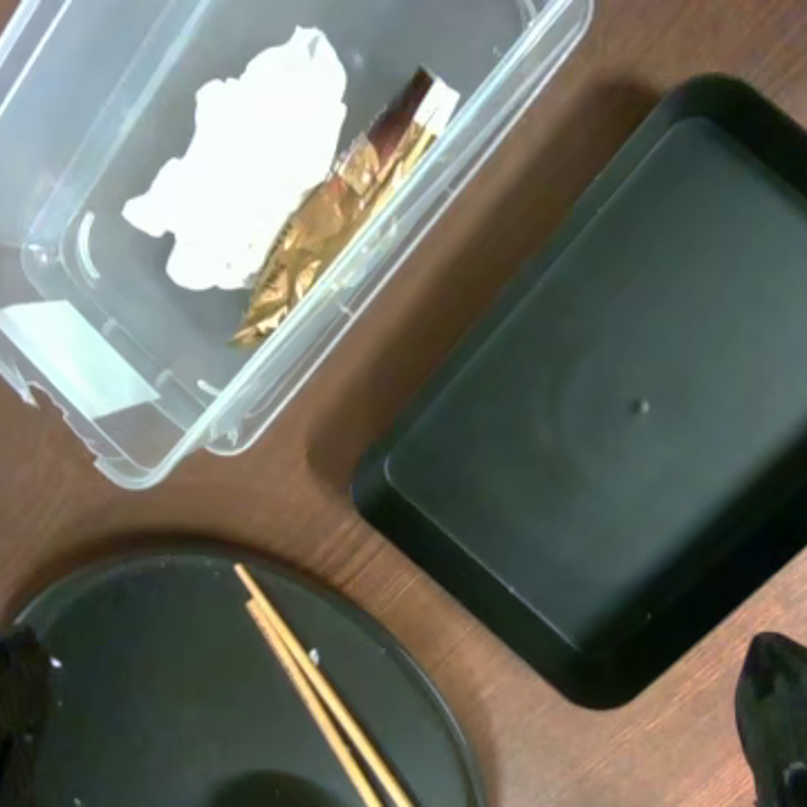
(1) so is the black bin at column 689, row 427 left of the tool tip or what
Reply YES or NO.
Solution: NO.
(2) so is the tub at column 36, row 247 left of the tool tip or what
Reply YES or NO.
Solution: YES.
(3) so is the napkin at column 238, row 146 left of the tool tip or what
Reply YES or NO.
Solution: YES.
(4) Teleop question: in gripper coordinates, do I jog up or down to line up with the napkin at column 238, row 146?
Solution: Up.
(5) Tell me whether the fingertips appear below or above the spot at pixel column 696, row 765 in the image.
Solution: Above.
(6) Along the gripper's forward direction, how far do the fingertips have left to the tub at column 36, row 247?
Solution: 362 millimetres.
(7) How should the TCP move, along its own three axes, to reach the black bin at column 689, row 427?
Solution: Right by 156 millimetres, down by 99 millimetres and forward by 270 millimetres.
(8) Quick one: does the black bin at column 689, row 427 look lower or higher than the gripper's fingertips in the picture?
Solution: Higher.
